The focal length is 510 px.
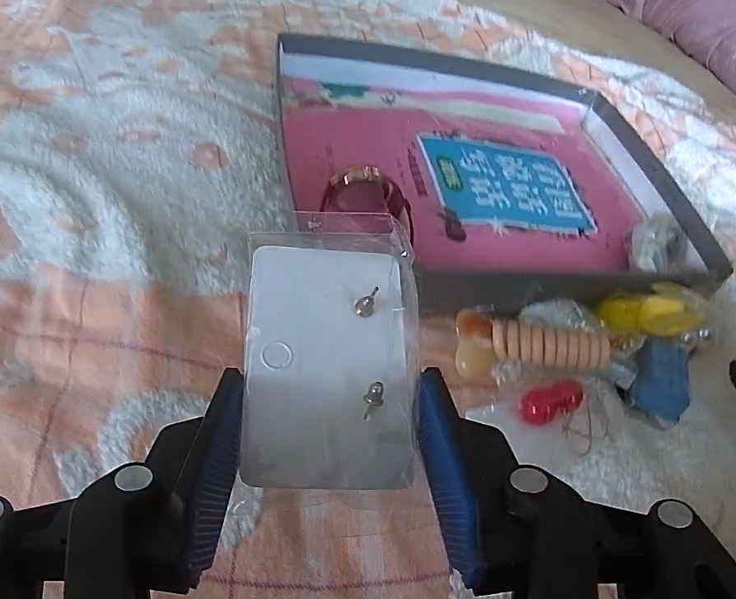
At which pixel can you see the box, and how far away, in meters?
[669, 195], 0.349 meters

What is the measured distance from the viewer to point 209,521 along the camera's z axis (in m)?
0.08

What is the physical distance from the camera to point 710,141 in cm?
51.0

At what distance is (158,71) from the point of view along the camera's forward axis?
32.9cm

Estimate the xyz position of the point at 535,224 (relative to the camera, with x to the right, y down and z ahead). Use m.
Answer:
(0.109, -0.047, 0.313)

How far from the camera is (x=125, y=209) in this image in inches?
8.99

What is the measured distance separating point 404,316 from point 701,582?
0.09 m

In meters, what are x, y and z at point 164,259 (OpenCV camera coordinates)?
(-0.094, -0.018, 0.221)

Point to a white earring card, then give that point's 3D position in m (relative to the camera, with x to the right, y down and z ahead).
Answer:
[324, 371], at (-0.010, 0.016, 0.114)

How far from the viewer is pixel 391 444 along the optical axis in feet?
0.36

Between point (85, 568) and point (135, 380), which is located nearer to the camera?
point (85, 568)

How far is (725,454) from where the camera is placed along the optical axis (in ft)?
0.73

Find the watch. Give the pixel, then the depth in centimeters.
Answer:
(371, 198), 26.6 centimeters

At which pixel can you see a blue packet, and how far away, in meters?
(662, 387), 0.223 meters

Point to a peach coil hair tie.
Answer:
[550,347]

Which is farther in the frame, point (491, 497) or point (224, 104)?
point (224, 104)

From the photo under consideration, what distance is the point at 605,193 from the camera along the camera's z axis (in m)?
0.37

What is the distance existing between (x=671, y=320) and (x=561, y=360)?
0.07 m

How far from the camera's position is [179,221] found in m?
0.24

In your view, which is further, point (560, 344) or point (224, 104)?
point (224, 104)

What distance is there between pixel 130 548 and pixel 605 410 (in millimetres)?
229

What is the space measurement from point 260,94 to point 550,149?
9.26 inches
